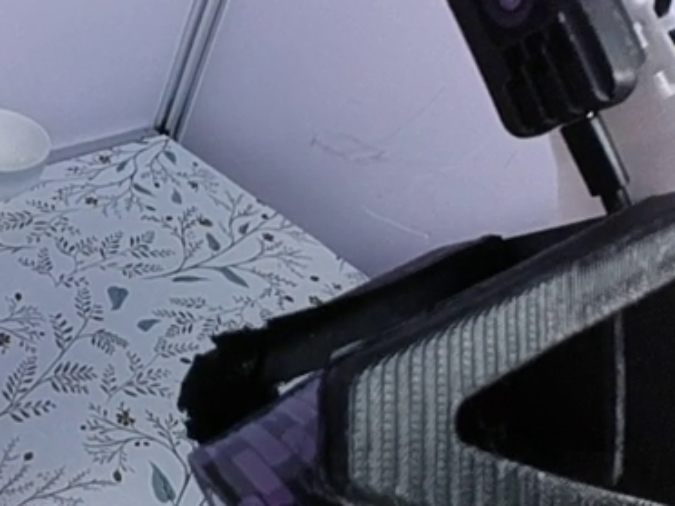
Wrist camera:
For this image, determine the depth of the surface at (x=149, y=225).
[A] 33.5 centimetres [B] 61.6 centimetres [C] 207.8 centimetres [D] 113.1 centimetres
[B]
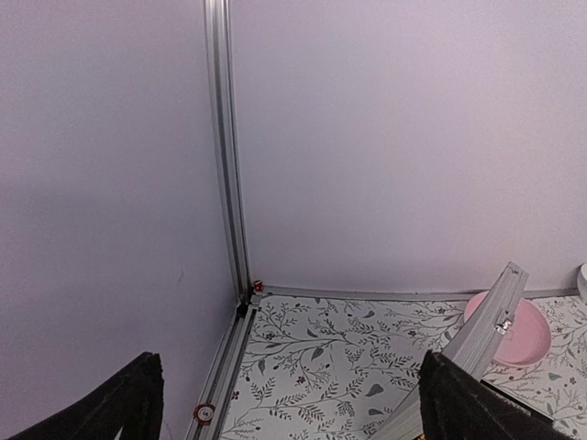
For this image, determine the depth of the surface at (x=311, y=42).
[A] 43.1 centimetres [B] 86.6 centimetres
[A]
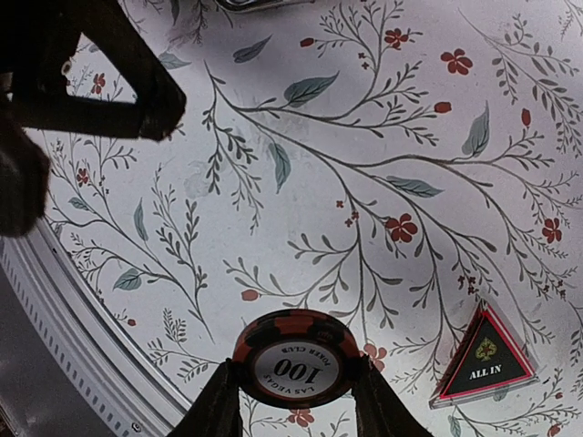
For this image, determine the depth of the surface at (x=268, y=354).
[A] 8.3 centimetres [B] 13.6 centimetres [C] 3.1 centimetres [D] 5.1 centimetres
[A]
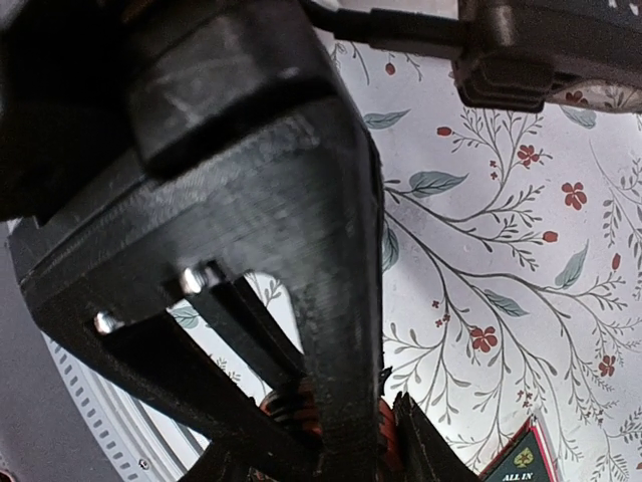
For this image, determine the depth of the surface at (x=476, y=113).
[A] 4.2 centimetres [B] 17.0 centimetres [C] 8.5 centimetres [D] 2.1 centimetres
[B]
